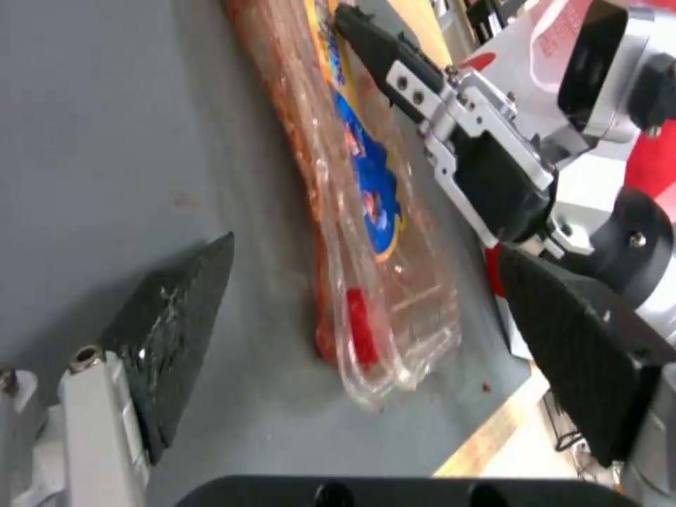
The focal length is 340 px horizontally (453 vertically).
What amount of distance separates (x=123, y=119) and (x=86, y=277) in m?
0.048

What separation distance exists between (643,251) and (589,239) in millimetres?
28

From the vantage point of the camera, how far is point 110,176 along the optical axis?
11.3 cm

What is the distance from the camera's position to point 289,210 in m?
0.175

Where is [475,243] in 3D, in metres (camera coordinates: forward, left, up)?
(0.378, -0.153, 0.008)

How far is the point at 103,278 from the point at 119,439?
5.3cm

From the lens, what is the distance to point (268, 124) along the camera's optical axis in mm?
184

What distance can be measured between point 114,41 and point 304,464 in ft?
0.468

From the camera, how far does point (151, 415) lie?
0.262 feet

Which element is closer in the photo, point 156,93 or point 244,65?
point 156,93

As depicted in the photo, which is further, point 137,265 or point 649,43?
point 649,43

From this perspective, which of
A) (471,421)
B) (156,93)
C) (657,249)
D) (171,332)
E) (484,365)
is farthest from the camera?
(484,365)

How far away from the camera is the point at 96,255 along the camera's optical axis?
103mm

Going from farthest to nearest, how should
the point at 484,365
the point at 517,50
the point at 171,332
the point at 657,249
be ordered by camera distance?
1. the point at 517,50
2. the point at 484,365
3. the point at 657,249
4. the point at 171,332

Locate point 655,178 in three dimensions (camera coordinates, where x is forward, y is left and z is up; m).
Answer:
(0.266, -0.251, 0.043)

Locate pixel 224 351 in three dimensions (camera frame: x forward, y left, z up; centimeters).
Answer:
(12.4, 4.1, -2.7)

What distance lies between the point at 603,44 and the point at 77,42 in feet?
0.713

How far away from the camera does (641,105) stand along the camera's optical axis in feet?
0.485

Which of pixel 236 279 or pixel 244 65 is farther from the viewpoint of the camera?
pixel 244 65

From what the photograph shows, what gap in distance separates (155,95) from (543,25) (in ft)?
1.229

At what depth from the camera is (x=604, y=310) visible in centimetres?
8.5

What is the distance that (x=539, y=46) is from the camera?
35.1cm

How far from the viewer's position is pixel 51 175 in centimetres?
10.0
